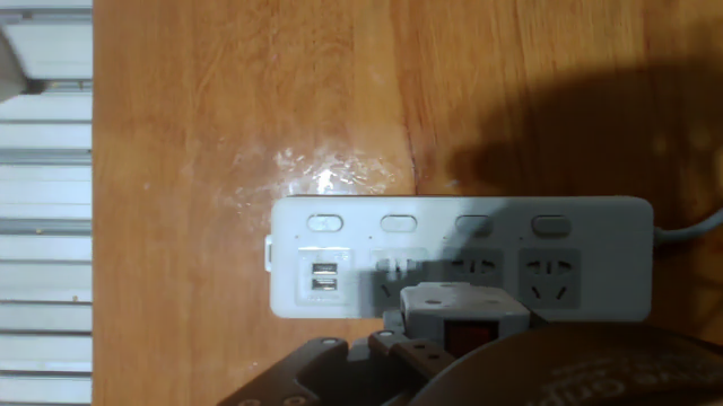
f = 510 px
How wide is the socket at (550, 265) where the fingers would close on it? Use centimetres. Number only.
3.4
